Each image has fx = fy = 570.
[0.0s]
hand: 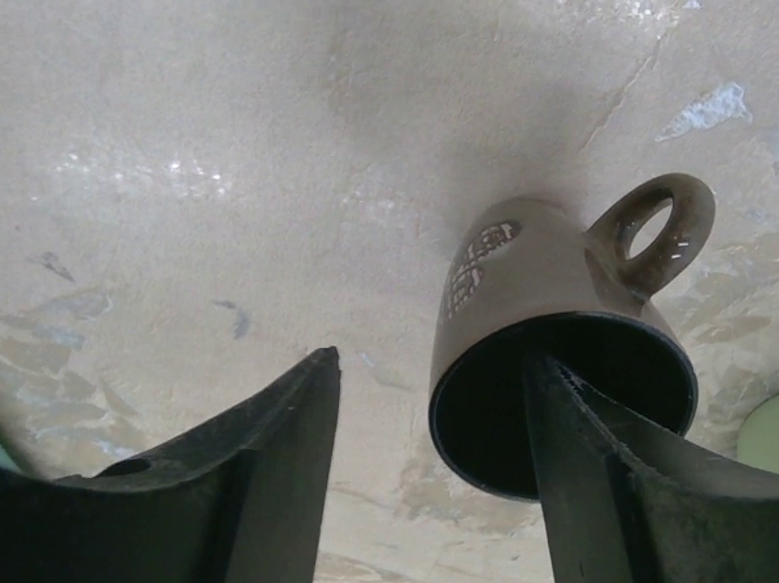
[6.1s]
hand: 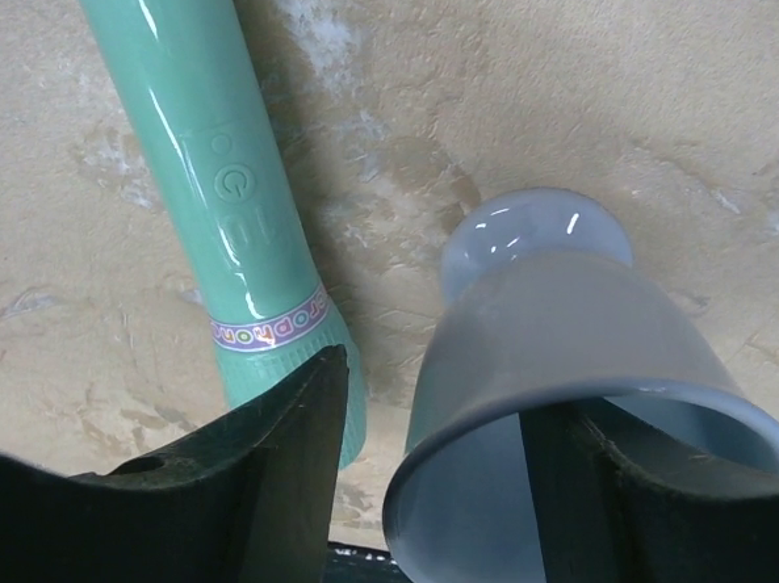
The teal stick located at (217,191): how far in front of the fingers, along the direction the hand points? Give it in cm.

approx. 3.4 centimeters

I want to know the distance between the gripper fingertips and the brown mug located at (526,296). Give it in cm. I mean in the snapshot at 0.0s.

approx. 3.7 centimeters

